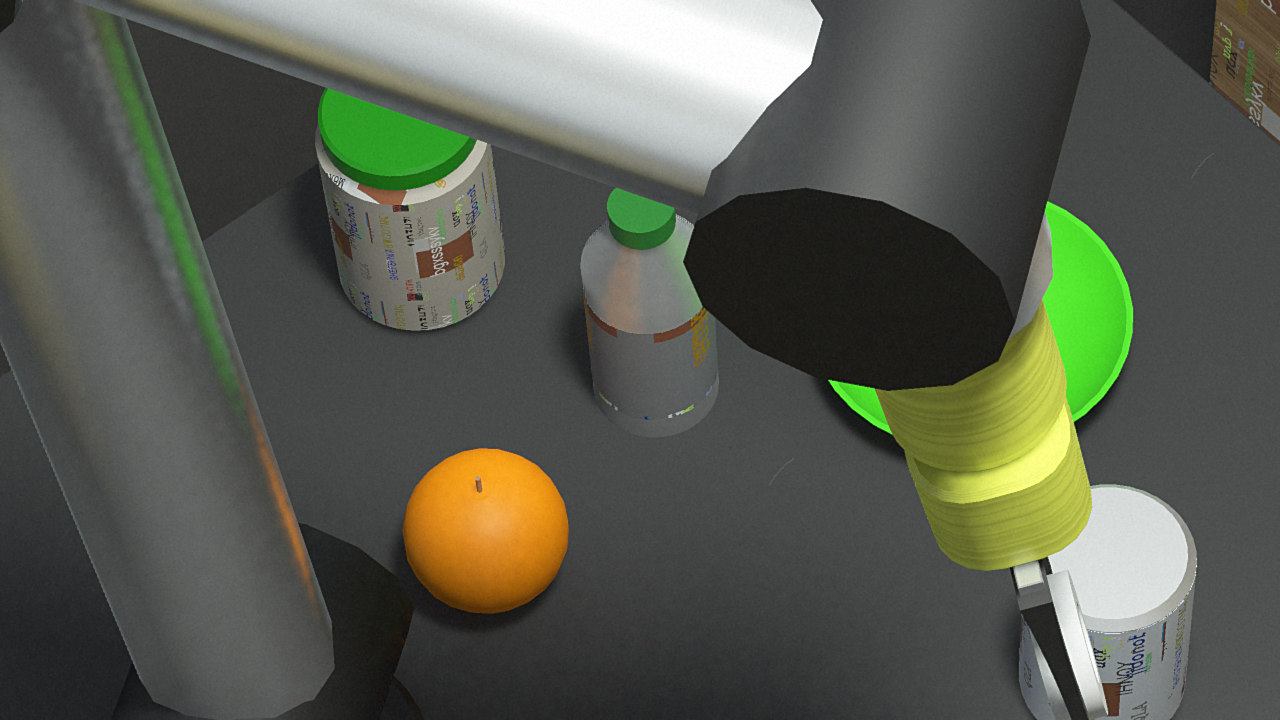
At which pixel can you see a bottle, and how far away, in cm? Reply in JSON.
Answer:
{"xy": [647, 321], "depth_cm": 205.3}

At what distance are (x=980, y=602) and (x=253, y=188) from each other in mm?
765

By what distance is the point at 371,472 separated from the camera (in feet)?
6.988

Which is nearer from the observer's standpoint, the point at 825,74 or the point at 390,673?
the point at 825,74

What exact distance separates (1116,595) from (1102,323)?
22.4 centimetres

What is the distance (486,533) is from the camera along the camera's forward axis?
6.667 feet

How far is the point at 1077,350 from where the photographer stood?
2138mm

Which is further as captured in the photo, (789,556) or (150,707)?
(789,556)

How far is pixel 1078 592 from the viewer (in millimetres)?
1947

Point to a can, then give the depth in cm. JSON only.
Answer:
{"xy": [1127, 604], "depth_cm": 194.3}

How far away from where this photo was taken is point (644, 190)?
1.478 meters

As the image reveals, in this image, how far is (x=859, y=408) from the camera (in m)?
2.101

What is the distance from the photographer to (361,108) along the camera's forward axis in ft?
6.851

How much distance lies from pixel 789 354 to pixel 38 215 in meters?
0.284

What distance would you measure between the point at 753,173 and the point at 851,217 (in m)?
0.034

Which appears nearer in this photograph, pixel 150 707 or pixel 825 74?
pixel 825 74

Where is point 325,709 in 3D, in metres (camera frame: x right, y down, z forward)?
(-0.131, 0.146, 1.909)

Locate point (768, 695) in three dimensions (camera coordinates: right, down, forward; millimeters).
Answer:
(58, 150, 2053)

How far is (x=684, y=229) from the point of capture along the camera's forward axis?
2052 mm
